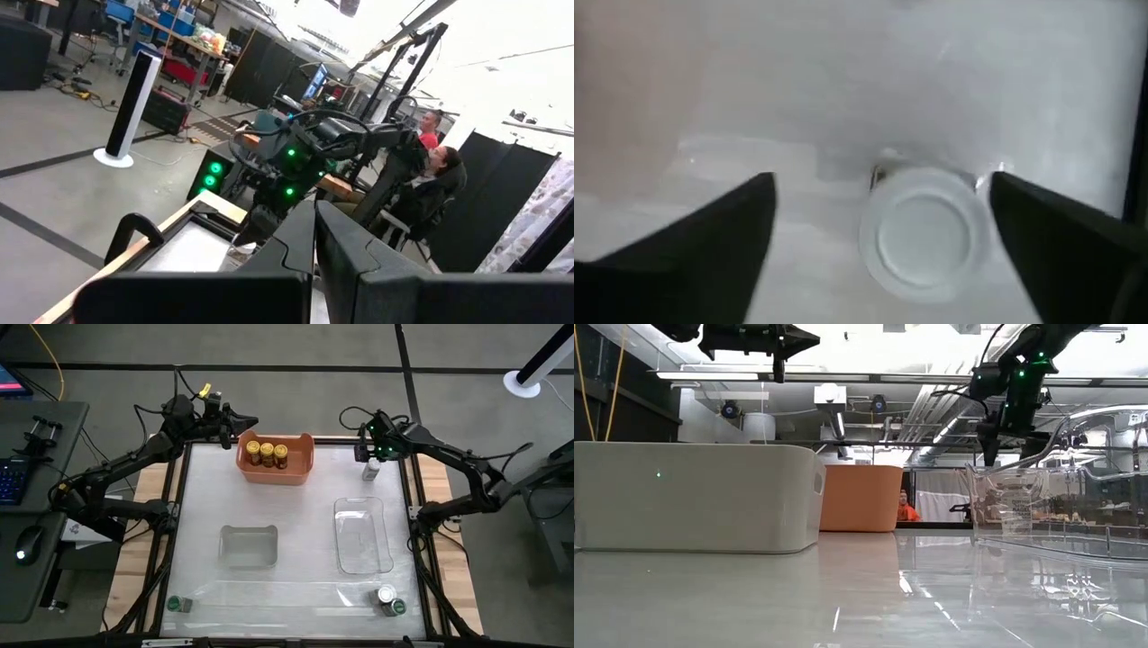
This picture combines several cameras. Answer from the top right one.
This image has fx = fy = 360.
Centering the tool tip on the white-lidded jar near [922, 241] calls for a sideways translation of 1.6 centimetres to the right.
The up/down offset of the white-lidded jar near [922, 241] from the tool axis, in the end effector's frame, is 2.7 centimetres down.
The distance between the lens and the white-lidded jar near [922, 241] is 12.7 centimetres.
